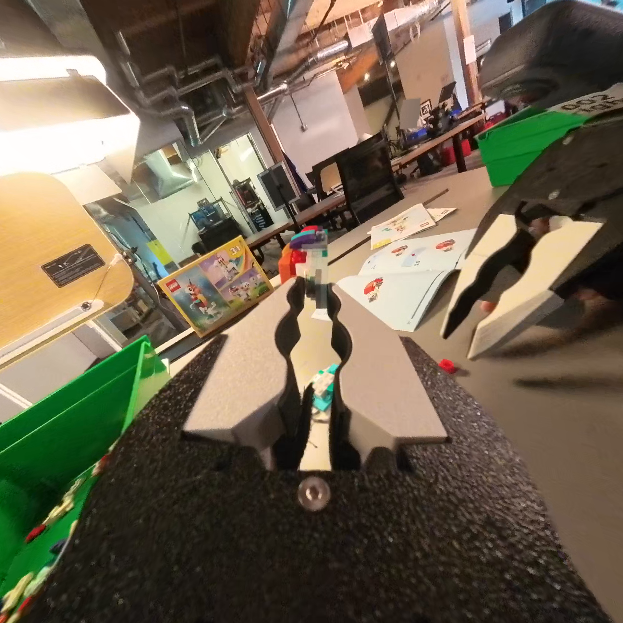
At what distance from the camera does the spot at column 372, row 400 appear in centimetres? Answer in a sentence.

I'd estimate 7.2 cm.

how much further is the spot at column 607, row 178 than the spot at column 431, row 401 from the cam
Report lengths in centimetres. Tell me briefly.

6.9 cm.

If you measured straight from the spot at column 431, row 401 to the spot at column 607, row 178 with a ruler, what would you get in centimetres? Tell me briefly.

roughly 17.4 cm

Camera distance of the spot at column 571, row 249 in centimetres? Tell me briefly.

About 14.7 cm.

I need to know: is the spot at column 337, row 435 nearer the camera than the spot at column 561, row 300 is? Reply YES or NO.

NO

